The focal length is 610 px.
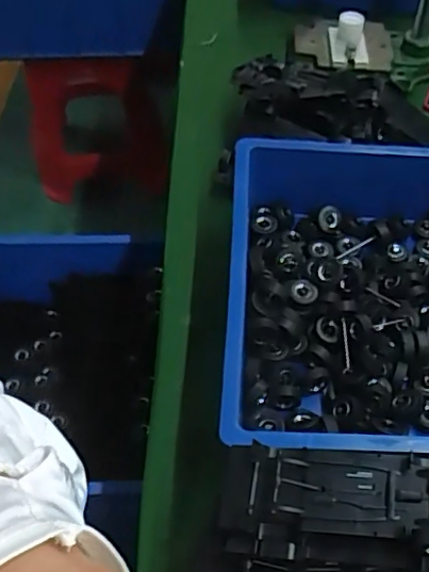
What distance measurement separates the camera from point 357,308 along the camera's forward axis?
28.98 inches

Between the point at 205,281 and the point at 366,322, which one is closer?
the point at 366,322

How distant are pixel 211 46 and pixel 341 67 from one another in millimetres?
243

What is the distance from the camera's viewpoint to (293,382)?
701mm

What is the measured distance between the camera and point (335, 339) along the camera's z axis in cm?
75.3

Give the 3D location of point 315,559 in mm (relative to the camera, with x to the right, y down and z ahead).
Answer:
(83, 225, 468)

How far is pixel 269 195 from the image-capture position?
90.5 centimetres

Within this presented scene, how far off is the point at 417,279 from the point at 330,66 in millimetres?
527

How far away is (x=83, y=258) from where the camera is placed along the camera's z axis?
1177 mm

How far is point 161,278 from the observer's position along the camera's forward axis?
1.15 meters

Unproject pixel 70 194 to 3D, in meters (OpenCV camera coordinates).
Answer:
(-0.462, -0.281, 2.214)

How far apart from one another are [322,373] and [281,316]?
0.08 m

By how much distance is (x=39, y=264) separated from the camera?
1.19 metres

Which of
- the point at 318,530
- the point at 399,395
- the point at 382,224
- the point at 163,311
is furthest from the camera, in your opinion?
the point at 163,311

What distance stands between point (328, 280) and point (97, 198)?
1.46 metres

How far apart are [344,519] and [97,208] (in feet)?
5.89

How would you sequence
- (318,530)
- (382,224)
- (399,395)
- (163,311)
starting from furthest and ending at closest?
(163,311), (382,224), (399,395), (318,530)

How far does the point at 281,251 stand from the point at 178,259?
31.2 centimetres

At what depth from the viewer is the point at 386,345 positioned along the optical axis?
727mm

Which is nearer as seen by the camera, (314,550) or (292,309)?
(314,550)

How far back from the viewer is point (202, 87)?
3.821ft

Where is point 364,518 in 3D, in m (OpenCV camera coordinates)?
(0.117, 0.181, 0.446)
